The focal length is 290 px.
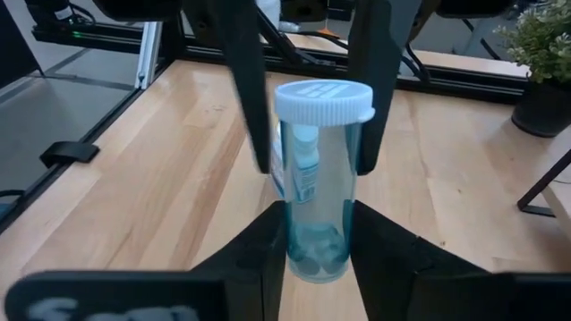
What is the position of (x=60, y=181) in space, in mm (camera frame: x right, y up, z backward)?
(-249, -24, -317)

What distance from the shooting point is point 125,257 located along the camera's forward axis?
0.26 meters

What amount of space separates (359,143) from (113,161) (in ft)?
1.14

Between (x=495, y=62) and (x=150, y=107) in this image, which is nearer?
(x=150, y=107)

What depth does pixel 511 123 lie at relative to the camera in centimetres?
44.9

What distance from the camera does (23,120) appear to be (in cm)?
163.5

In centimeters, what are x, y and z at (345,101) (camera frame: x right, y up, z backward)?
(1.4, 1.4, -6.9)

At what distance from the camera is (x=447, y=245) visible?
28.8 cm

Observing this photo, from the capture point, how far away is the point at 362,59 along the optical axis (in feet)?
0.29

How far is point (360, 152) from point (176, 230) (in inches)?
9.74

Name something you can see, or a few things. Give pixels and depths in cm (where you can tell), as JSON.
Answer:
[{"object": "cap", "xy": [322, 100], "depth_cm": 6.9}, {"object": "pale-blue clear medicine bottle", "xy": [318, 178]}]

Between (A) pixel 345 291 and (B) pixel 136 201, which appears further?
(B) pixel 136 201

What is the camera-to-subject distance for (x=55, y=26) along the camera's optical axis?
1.755 feet

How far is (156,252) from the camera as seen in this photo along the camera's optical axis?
26.5 cm

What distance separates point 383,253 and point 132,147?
365mm

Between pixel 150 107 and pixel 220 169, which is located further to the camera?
pixel 150 107

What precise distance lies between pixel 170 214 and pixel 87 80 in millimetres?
2179

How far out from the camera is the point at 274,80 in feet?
1.63
